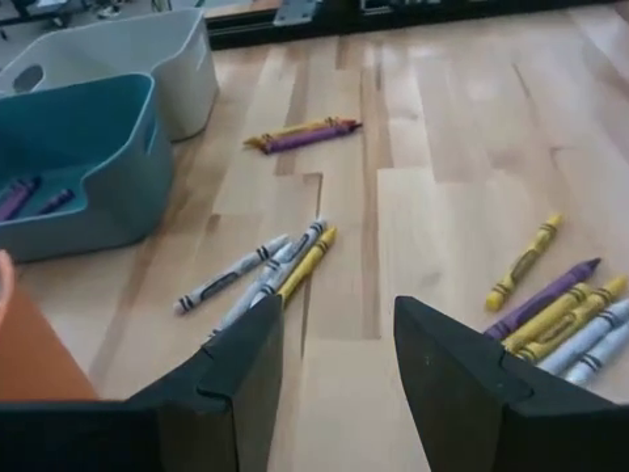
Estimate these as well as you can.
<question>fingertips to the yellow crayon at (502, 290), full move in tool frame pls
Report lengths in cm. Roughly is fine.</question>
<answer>10cm right, 5cm down, 12cm forward.</answer>
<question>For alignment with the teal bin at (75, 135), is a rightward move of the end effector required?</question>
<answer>No.</answer>
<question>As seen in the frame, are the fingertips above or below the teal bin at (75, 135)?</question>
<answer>Below.</answer>
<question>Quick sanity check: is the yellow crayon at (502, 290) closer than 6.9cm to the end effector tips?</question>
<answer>No.</answer>
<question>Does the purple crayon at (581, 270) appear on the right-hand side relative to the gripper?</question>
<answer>Yes.</answer>
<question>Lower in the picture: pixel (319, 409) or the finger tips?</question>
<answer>Pixel (319, 409).</answer>
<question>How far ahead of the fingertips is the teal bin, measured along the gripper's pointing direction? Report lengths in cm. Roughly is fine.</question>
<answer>30cm.</answer>
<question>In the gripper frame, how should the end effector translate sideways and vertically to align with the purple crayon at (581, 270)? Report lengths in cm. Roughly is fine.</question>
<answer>15cm right, 4cm down.</answer>
